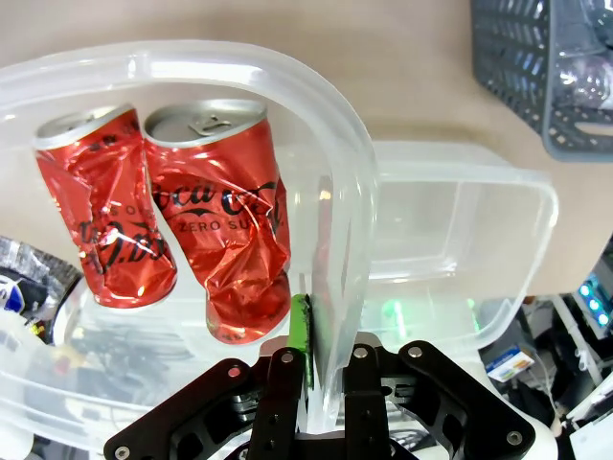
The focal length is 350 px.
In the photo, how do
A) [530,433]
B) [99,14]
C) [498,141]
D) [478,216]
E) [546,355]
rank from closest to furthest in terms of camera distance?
[530,433]
[99,14]
[498,141]
[478,216]
[546,355]

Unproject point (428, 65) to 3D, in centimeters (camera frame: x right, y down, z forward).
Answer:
(10.4, -14.6, 26.0)

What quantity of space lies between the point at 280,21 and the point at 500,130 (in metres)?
0.228

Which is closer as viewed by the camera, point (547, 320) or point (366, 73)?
point (366, 73)

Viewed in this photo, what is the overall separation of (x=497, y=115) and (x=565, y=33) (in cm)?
11.2

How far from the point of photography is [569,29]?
20.1cm

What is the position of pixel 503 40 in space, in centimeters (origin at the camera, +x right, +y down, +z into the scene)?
(14.2, -14.1, 19.4)

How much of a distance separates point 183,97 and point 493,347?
1676 millimetres

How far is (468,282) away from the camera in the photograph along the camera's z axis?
41.0cm

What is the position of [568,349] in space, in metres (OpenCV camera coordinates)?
(1.269, 0.549, 1.276)

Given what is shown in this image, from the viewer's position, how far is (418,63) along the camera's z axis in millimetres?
260

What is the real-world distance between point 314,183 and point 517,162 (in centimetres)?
21.5

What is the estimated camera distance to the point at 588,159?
0.176 meters

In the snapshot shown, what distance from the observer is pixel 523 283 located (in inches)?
11.06

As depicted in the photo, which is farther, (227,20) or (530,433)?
(227,20)

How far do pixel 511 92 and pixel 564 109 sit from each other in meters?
0.079

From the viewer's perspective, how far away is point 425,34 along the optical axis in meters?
0.244

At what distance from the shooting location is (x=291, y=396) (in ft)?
0.300

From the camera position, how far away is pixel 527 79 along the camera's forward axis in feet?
0.577

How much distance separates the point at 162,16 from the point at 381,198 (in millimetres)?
268

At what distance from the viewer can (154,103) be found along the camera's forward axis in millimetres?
271

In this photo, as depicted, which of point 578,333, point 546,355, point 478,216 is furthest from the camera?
point 546,355

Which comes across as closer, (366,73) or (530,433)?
(530,433)
